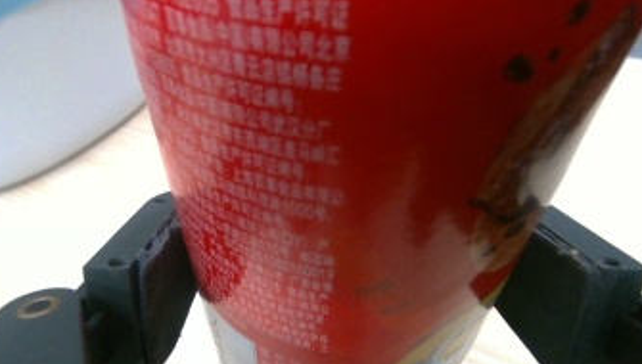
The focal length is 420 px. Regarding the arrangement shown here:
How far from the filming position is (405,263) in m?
0.054

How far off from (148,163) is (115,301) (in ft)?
0.621

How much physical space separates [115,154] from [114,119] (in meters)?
0.033

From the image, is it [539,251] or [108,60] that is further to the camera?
[108,60]

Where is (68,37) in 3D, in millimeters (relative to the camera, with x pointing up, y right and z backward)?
(77, -134, -213)

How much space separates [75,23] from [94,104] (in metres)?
0.047

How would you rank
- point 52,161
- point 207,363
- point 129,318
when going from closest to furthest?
point 129,318
point 207,363
point 52,161

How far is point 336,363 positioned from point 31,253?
0.589 feet

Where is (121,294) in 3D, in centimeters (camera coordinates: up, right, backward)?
(-1.8, -3.2, -6.4)

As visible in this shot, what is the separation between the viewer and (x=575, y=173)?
0.258 meters

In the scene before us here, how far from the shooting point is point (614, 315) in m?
0.070

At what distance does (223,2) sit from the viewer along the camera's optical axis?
0.124ft

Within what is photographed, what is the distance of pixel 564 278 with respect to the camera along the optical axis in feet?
0.238

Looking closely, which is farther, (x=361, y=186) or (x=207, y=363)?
(x=207, y=363)

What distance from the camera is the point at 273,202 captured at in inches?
1.95

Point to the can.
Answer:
(355,125)

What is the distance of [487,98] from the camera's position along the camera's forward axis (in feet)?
0.136

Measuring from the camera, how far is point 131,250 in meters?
0.068
